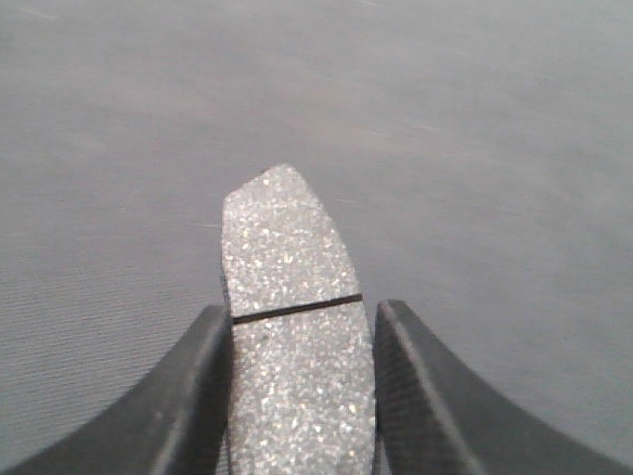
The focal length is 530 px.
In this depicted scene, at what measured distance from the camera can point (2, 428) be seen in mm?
255

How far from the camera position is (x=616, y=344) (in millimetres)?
368

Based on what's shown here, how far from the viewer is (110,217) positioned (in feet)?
1.052

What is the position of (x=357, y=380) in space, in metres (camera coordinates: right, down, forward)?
(0.009, 0.030, 0.116)

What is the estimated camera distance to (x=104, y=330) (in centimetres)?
28.5

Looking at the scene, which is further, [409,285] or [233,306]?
[409,285]

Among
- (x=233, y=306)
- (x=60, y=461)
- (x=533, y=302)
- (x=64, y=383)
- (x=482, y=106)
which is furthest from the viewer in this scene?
(x=482, y=106)

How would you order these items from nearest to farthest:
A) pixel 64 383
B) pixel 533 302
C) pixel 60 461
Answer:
pixel 60 461
pixel 64 383
pixel 533 302

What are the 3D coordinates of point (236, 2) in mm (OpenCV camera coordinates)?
(-73, -215, 479)

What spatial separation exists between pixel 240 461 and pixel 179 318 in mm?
195

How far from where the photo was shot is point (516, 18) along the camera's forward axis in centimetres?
52.9

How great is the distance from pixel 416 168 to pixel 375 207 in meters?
0.062

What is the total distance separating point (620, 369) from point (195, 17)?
1.382 ft

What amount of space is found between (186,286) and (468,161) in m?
0.245

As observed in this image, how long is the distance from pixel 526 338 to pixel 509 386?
30mm

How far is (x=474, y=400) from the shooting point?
8.1 cm

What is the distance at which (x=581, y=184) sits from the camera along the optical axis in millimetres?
432

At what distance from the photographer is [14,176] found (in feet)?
1.121

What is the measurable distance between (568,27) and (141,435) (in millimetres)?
592

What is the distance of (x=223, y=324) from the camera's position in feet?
0.348

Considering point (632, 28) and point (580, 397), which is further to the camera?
point (632, 28)

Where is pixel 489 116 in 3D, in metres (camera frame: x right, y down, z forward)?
(0.146, -0.103, 0.453)

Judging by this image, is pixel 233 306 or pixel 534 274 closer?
pixel 233 306
